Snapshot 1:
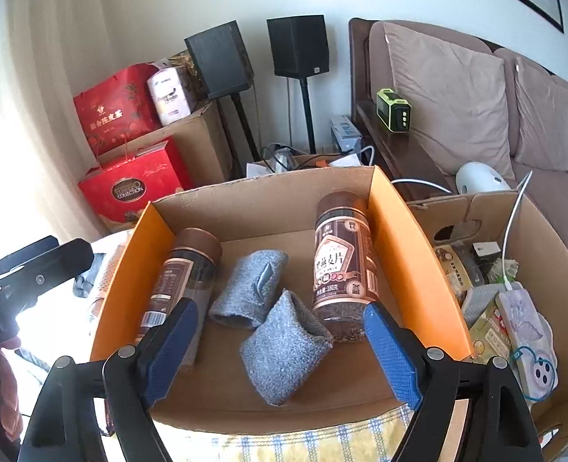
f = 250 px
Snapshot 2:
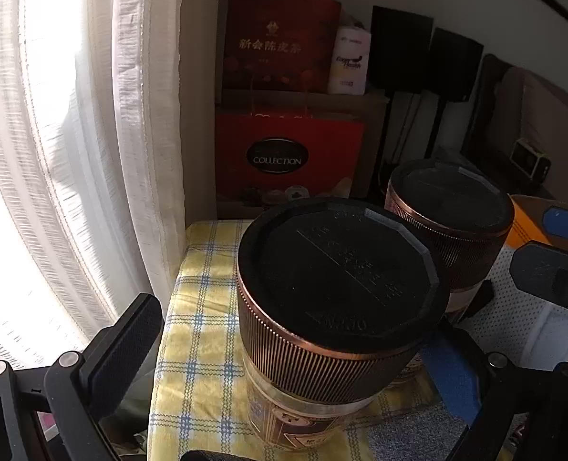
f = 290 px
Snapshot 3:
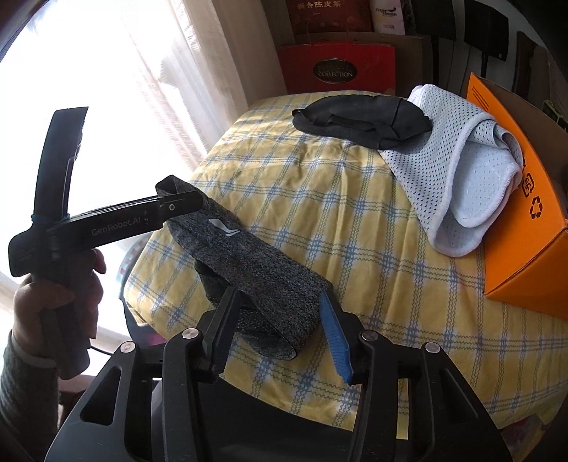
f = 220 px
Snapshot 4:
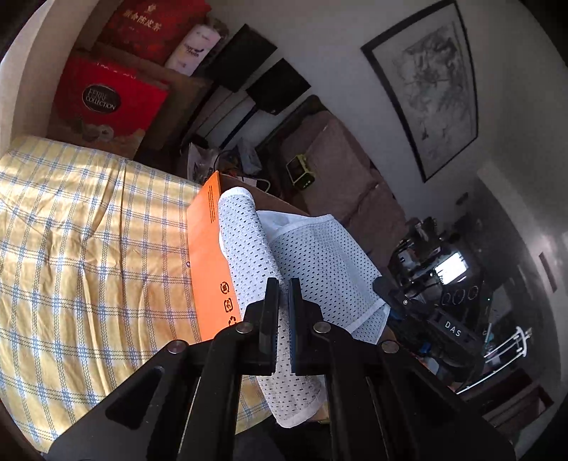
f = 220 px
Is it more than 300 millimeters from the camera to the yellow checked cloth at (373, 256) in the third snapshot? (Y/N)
N
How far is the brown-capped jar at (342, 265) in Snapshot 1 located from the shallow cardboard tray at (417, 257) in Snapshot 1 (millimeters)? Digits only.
69
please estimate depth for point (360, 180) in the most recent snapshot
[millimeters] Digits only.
1235
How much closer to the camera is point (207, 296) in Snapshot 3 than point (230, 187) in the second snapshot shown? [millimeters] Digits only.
423
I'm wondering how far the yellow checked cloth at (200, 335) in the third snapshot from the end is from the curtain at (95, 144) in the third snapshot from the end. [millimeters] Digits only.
186
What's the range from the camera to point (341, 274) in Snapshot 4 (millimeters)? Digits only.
181
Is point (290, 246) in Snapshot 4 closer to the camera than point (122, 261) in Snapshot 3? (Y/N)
Y
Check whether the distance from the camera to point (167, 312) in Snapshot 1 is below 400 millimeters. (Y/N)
Y
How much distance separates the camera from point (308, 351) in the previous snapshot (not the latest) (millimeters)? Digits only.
123
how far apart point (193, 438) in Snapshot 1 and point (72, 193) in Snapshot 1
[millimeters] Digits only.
619
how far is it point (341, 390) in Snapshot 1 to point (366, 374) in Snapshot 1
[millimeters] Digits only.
28
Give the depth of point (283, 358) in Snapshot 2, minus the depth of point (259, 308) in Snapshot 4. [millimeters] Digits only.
-22
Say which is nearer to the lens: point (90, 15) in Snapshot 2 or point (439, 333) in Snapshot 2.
point (439, 333) in Snapshot 2
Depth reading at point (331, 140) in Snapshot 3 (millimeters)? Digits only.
230
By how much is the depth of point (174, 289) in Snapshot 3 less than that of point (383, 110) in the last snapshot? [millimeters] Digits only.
972
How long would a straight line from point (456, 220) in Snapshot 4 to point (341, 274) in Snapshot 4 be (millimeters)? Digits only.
4621
